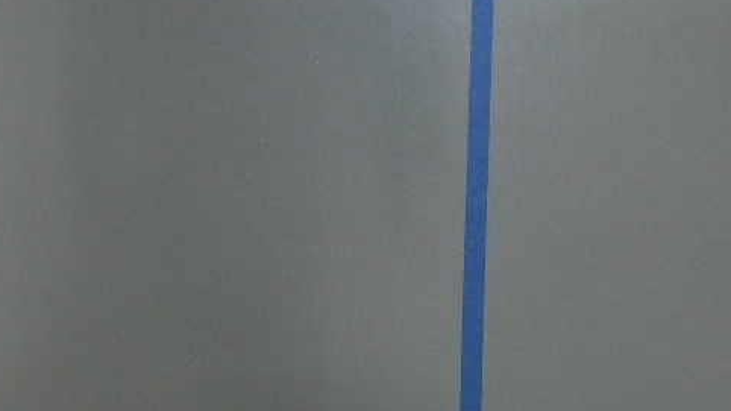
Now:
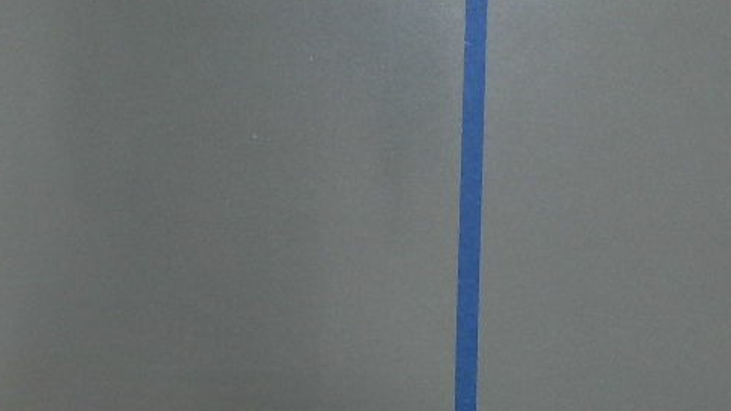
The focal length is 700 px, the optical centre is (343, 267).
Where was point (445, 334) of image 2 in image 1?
[450, 337]
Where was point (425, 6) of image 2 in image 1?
[431, 11]
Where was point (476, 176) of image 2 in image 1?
[482, 180]
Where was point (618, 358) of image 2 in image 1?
[622, 362]
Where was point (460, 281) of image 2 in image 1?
[465, 284]
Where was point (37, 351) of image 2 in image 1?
[44, 353]
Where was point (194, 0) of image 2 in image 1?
[202, 5]
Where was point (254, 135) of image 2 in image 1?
[260, 139]
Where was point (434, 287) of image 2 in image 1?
[440, 290]
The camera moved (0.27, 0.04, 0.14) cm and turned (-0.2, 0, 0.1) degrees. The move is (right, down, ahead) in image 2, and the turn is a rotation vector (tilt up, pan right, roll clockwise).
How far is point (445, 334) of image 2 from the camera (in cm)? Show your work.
In image 1: (450, 337)
Lens distortion: small
Without the rotation = (450, 337) rotated by (0.2, 0, -0.1) degrees = (450, 334)
Disparity in x = 450 - 445 = 5 px, too small to triangulate
Depth ≈ 32.8 cm
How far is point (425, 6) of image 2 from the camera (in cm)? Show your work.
In image 1: (431, 11)
Lens distortion: small
Without the rotation = (431, 11) rotated by (0.2, 0, -0.1) degrees = (431, 8)
Disparity in x = 431 - 425 = 6 px, too small to triangulate
Depth ≈ 32.9 cm
